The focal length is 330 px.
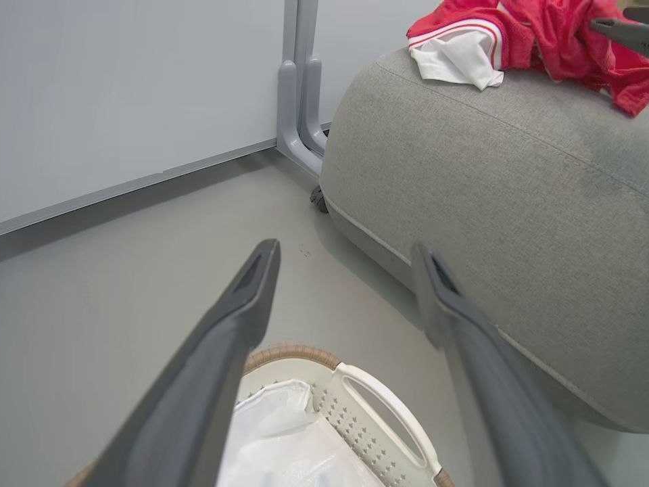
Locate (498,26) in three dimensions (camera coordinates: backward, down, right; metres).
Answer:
(-0.355, -0.242, 0.194)

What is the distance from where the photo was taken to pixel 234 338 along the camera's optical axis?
0.080 metres

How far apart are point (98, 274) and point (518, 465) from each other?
0.631 m

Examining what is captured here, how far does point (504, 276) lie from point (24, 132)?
664 millimetres

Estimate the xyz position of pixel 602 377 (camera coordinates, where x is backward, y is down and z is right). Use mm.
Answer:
(-325, 144, 301)

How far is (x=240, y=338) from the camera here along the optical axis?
0.273 feet

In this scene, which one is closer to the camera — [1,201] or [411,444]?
[411,444]

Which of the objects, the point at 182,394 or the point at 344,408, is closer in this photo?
the point at 182,394

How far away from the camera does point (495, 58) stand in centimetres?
37.2

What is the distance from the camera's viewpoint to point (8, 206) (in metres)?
0.493

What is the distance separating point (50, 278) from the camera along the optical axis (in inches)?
20.48

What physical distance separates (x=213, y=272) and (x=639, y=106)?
60.9cm

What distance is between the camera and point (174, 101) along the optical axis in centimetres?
57.2

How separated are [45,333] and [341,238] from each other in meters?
0.503

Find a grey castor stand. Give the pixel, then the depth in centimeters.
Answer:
(289, 104), 71.8 centimeters

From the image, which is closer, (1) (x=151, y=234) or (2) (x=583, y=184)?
(2) (x=583, y=184)

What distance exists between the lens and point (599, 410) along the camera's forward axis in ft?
1.139

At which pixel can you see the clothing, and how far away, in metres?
(551,40), 0.346 metres

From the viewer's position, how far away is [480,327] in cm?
7.8

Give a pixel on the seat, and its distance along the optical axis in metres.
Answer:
(545, 190), 0.323 metres
